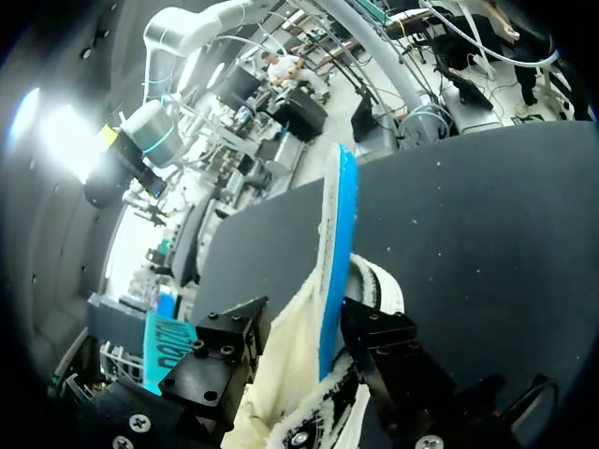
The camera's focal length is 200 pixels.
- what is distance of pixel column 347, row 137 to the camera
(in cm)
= 161.7
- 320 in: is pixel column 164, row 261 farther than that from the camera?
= No
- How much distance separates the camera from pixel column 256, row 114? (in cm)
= 200.1
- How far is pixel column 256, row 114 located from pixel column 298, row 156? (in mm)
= 763
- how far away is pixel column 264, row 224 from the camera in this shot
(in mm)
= 384
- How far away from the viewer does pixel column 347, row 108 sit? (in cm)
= 185.0
